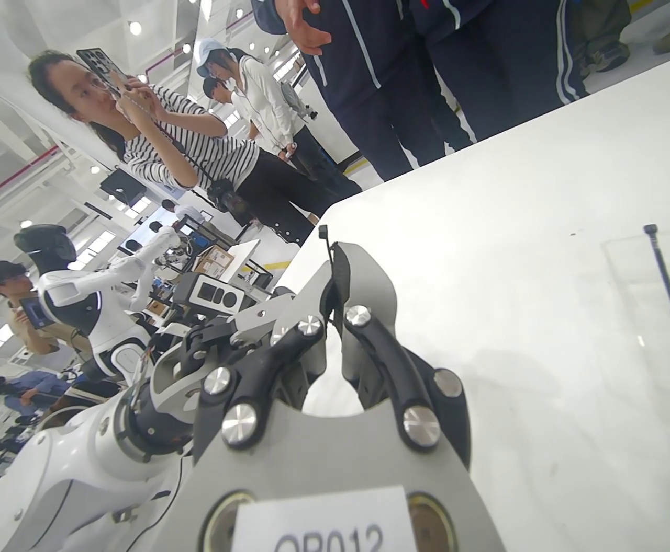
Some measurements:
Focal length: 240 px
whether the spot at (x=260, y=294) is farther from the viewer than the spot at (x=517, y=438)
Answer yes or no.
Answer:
Yes
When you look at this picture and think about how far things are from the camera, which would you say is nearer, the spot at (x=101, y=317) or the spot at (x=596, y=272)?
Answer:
spot at (x=596, y=272)
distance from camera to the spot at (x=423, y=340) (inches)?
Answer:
9.5
